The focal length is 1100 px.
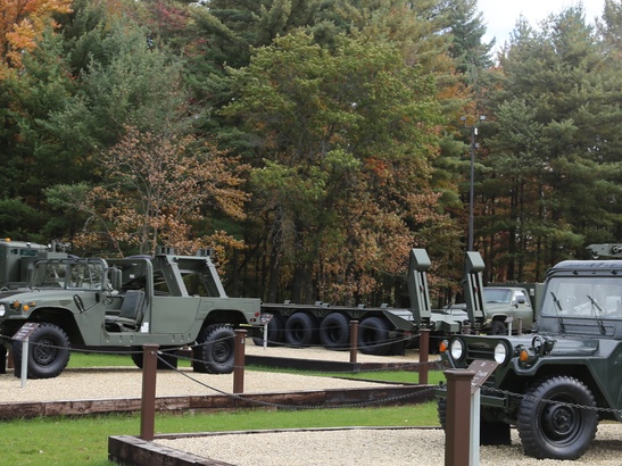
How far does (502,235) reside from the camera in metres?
46.9

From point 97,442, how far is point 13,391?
356cm

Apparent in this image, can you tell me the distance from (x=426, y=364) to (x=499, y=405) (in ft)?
27.1

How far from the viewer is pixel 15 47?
38856mm

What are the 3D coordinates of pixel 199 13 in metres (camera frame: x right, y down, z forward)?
(-3.55, -7.06, 35.93)

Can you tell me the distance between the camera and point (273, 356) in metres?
21.4

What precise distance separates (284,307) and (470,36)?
3350cm

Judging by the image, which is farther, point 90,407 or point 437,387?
point 90,407

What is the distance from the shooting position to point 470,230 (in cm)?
3387

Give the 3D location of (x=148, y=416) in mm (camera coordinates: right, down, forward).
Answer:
(-1430, 1623, 9859)

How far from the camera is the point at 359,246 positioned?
3399cm

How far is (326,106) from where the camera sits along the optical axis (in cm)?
3318

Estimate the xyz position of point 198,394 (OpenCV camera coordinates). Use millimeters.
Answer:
(-1382, 2000, 13723)

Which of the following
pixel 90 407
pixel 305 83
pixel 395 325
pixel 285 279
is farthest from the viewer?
pixel 285 279

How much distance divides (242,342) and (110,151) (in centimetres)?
1751

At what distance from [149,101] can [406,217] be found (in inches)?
429

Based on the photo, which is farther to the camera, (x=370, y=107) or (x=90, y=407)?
(x=370, y=107)

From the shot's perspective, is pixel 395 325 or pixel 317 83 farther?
pixel 317 83

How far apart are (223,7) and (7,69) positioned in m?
7.36

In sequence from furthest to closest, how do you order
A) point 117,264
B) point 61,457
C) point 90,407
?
point 117,264, point 90,407, point 61,457

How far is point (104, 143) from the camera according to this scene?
3235 cm

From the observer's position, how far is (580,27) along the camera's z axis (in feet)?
150

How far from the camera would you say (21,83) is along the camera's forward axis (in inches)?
1340
